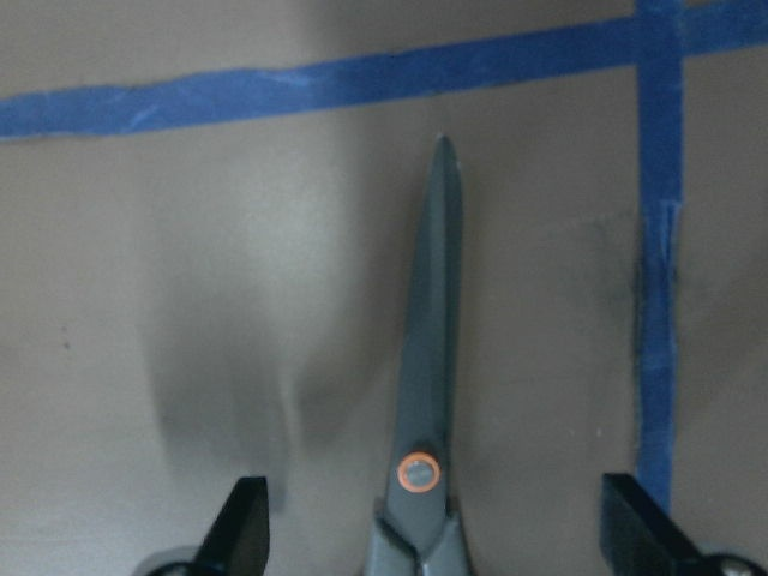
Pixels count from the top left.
Hand cam up/down from the tool axis for the slim blade at [432, 324]	Up
